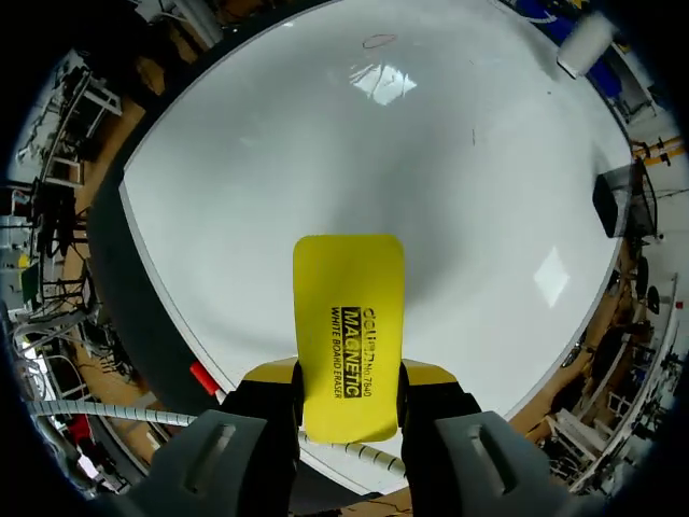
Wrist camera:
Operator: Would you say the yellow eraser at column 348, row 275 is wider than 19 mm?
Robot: yes
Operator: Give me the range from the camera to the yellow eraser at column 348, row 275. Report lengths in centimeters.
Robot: 9.1 cm
